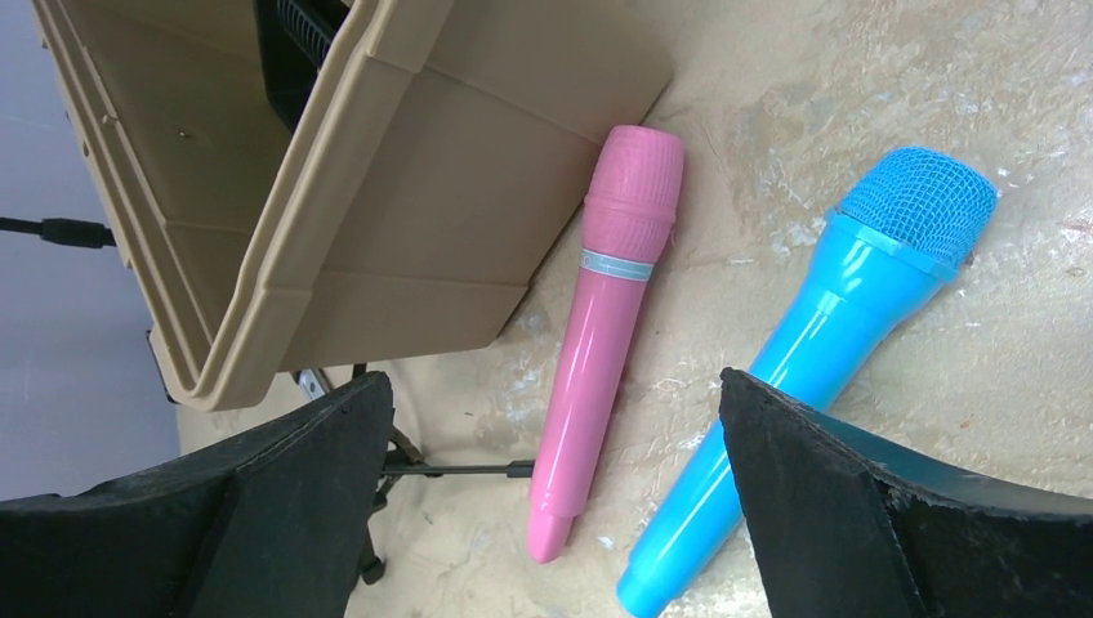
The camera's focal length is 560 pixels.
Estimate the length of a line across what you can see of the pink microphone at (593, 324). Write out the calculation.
Physical size ~ 22.2 cm
Opposite edges: (528, 535), (654, 131)
Size in the image = sqrt((654 - 528)**2 + (535 - 131)**2) = 423 px
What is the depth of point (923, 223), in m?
0.184
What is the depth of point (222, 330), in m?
0.198
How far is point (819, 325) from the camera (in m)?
0.210
